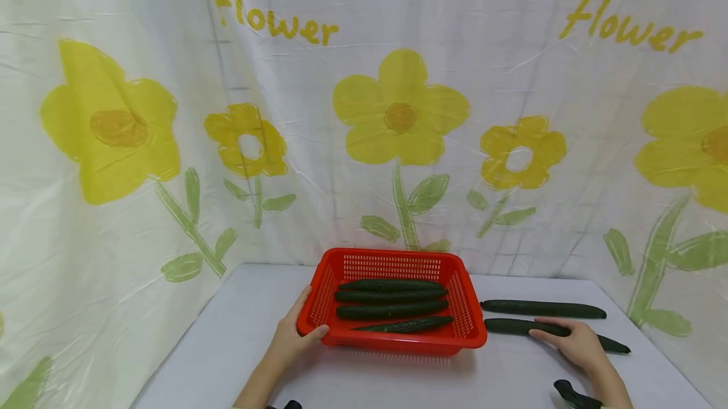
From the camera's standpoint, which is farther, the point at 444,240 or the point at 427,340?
the point at 444,240

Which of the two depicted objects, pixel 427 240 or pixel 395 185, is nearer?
pixel 395 185

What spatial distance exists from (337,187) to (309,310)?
0.301 m

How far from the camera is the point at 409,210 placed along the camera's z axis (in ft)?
2.227

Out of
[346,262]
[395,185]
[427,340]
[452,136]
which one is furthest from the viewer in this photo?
[346,262]

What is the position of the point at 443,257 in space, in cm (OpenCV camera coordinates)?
(18.6, 14.4, 66.4)

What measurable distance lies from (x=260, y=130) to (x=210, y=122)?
0.100m

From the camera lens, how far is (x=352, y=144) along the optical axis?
576 mm

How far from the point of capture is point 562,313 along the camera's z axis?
0.636 m

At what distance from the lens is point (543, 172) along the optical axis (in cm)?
59.0

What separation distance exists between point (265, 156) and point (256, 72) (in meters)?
0.184

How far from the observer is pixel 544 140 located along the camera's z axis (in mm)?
556

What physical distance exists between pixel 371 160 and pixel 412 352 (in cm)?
43.3

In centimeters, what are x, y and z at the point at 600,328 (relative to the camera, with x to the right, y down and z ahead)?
(51.3, 30.5, 59.5)

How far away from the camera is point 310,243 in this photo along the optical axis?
744 millimetres

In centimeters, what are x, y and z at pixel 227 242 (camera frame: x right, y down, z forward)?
(-37.2, 11.1, 71.0)

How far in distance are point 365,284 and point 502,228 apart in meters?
0.372

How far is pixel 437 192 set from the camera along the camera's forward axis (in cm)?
63.2

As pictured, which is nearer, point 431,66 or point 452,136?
point 431,66

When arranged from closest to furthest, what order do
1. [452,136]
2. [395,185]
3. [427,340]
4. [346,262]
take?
[427,340] → [452,136] → [395,185] → [346,262]

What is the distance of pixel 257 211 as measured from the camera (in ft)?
2.205

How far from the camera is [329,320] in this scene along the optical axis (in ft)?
1.970

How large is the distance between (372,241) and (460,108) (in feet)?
1.347
